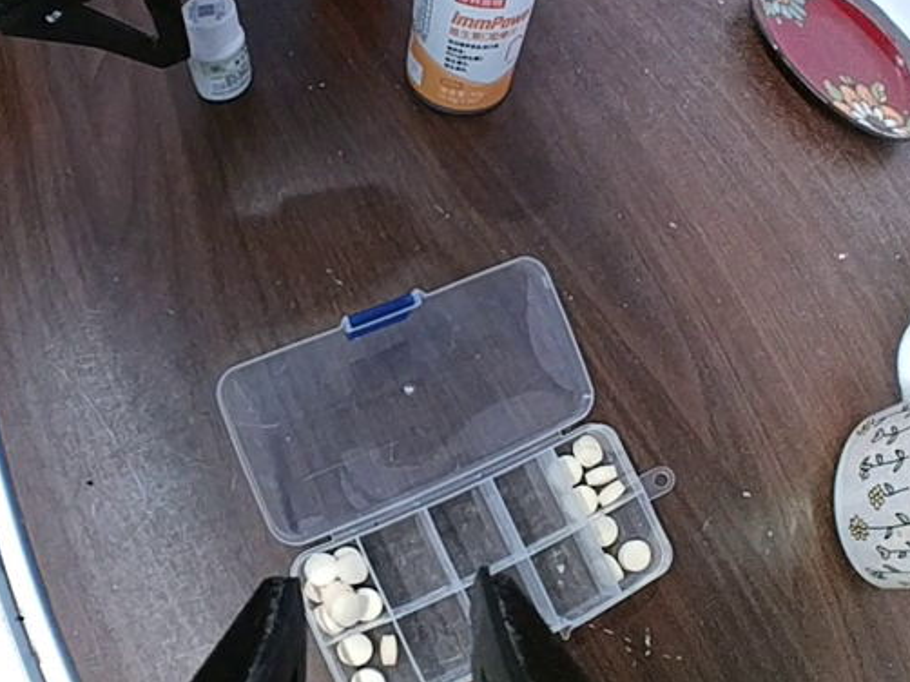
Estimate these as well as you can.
moving the gripper 9.2 cm forward: do the fingertips end up short of the pill box at (403, 434)? yes
Compared to the pill box at (403, 434), is the white bottle down or up on screen? up
The pill box at (403, 434) is where the white bottle has to end up. Which way does it move, left or right? right
